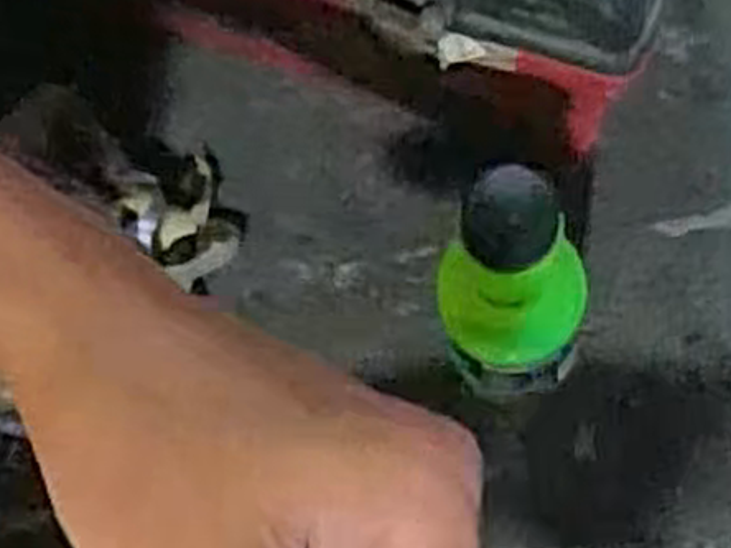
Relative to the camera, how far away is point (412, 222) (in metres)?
0.586

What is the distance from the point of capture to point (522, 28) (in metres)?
0.415

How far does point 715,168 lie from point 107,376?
38.8 cm

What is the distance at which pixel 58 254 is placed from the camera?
27.2 centimetres

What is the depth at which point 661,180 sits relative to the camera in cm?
58.3

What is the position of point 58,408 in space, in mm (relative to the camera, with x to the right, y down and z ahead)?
(-61, 27, 265)

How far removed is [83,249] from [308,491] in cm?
7.1

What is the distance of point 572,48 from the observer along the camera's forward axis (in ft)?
1.361

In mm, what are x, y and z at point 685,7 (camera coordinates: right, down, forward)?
(152, -127, 593)

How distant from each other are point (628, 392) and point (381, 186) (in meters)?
0.148

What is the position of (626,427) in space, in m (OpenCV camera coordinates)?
(0.116, 0.068, 0.557)

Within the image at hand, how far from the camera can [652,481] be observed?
550mm

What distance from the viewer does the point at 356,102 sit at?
60.0 cm

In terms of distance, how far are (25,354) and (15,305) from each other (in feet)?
0.034

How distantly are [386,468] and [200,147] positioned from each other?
375mm

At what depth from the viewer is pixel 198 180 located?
1.974ft

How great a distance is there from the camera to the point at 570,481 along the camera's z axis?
21.81 inches
